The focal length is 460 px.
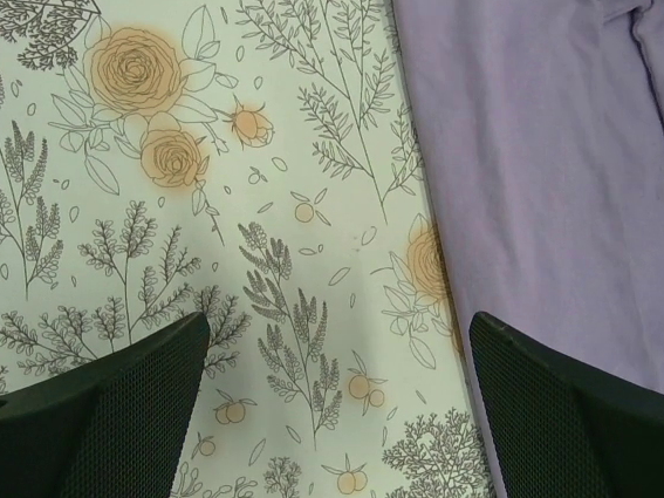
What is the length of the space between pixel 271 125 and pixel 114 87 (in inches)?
2.78

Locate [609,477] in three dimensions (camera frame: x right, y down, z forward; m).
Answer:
(0.043, 0.036, 0.069)

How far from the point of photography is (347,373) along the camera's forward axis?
0.731 feet

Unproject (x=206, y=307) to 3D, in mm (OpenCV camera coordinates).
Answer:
(-57, 27, 212)

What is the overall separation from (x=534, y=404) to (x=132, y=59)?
21.1cm

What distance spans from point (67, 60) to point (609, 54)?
0.904 feet

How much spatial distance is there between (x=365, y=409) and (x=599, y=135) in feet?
0.638

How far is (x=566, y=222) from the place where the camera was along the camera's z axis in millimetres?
243

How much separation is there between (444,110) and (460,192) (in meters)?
0.042

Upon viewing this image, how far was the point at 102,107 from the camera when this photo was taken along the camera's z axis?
20.6 centimetres

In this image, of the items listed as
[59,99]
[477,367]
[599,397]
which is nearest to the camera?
[599,397]

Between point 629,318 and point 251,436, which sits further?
point 629,318

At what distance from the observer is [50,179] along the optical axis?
201mm

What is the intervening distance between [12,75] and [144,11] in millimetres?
63

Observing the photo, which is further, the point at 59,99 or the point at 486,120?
the point at 486,120

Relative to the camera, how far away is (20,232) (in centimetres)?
19.8

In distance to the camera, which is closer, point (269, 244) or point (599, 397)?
point (599, 397)

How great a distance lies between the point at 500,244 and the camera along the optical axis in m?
0.231

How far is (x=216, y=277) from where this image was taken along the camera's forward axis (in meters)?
0.213

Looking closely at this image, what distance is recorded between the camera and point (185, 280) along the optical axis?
21.0 cm

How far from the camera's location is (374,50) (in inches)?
9.08

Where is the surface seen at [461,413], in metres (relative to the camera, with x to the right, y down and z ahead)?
(0.067, 0.085, 0.233)

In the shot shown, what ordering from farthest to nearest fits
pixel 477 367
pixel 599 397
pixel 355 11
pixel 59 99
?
pixel 355 11 → pixel 59 99 → pixel 477 367 → pixel 599 397
